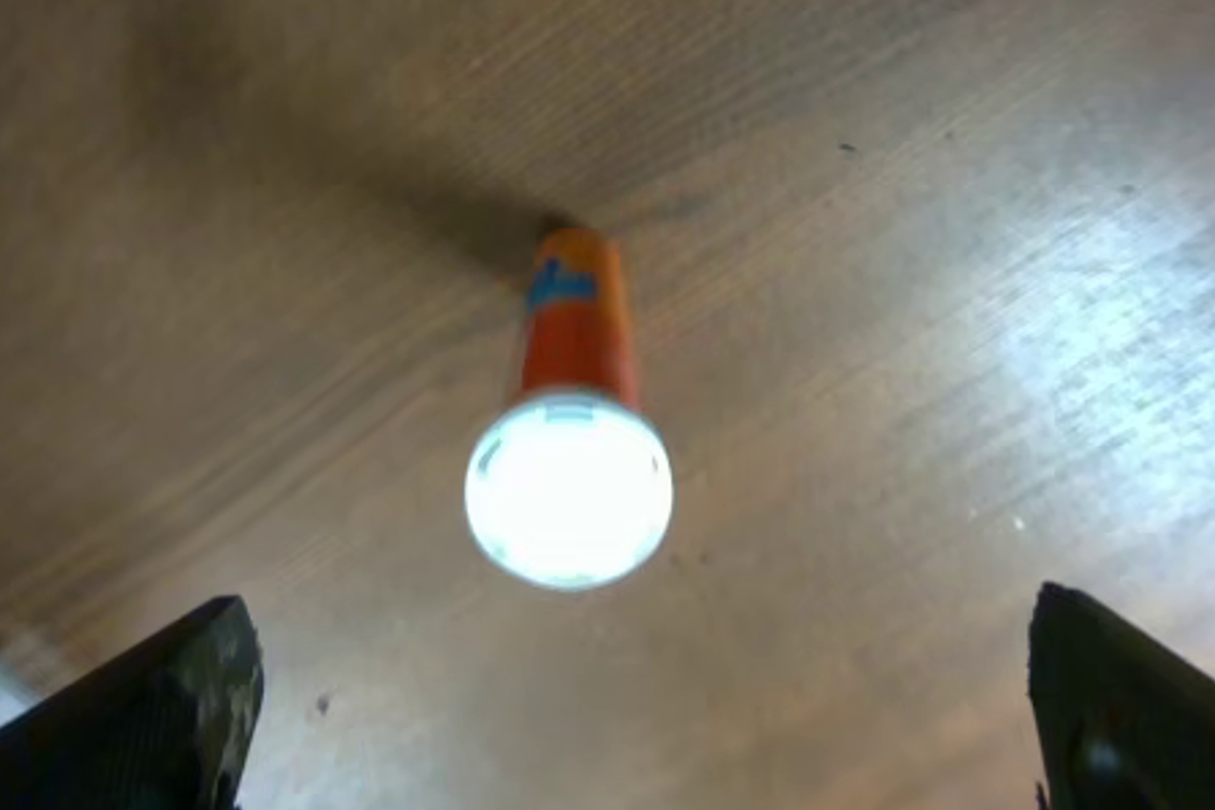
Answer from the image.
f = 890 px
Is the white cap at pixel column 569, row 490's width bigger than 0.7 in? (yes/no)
yes

